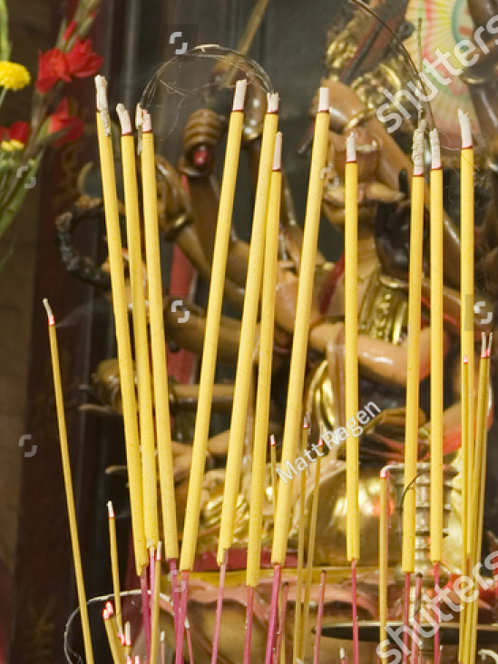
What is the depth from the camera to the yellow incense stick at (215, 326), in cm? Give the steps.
Edge pixels: (240, 81), (184, 573)
Actual size across the line of sight ≈ 25.7 cm
Size in the image = √((240 - 184)² + (573 - 81)²) = 495 px
Focal length ≈ 1490 px
Distance from the camera = focal length · actual size / size in the image = 1490 · 25.7 / 495 = 77.4 cm
